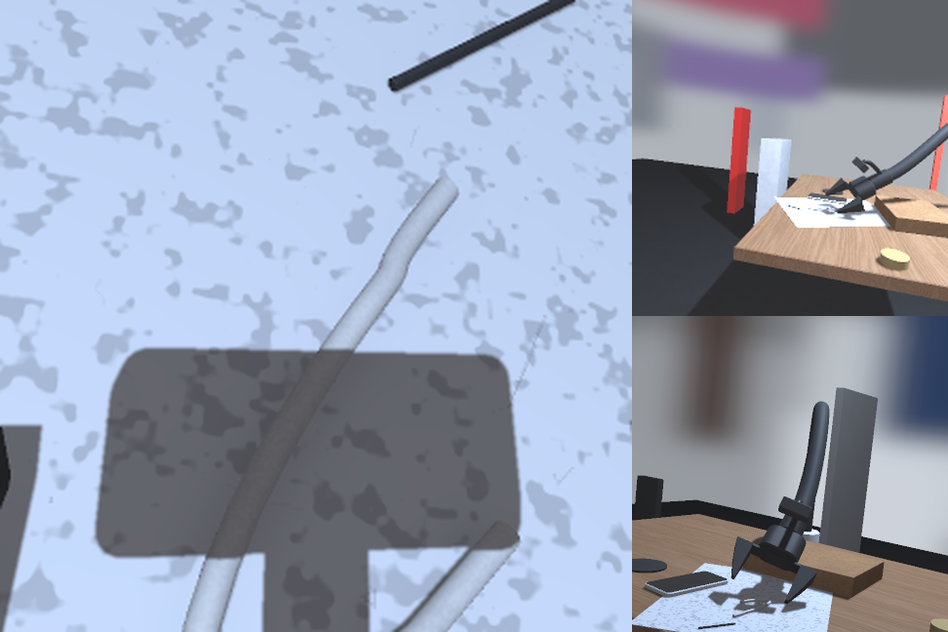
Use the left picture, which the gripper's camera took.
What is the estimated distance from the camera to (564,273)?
0.196 m

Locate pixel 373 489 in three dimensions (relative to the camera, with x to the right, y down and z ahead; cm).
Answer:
(0.9, 2.7, 16.5)

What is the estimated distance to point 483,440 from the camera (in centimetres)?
17.4

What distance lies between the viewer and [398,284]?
7.13 inches

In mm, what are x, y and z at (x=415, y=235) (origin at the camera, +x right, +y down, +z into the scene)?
(18, -14, 186)

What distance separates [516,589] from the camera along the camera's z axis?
163 mm

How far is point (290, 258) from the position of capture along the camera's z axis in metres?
0.183

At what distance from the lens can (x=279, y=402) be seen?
16.9 cm

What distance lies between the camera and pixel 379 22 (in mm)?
219

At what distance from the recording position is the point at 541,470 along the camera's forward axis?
0.174 meters

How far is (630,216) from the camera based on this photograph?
20.8 centimetres

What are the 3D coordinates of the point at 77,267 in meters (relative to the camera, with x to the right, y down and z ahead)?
(-0.039, -0.008, 0.173)
